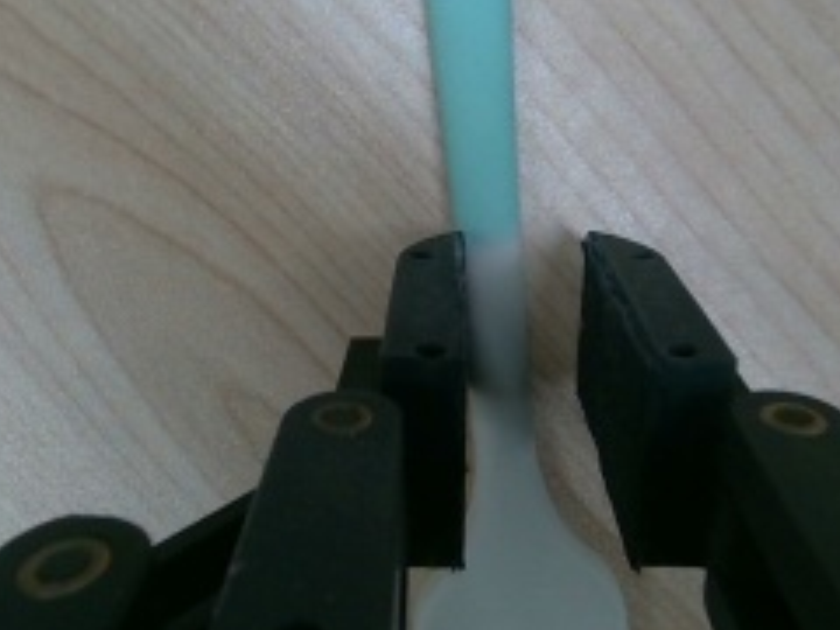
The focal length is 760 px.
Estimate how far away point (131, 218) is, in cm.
10.9
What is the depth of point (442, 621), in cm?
10.6
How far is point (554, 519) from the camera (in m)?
0.102
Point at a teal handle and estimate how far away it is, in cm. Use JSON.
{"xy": [481, 124], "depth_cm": 10.6}
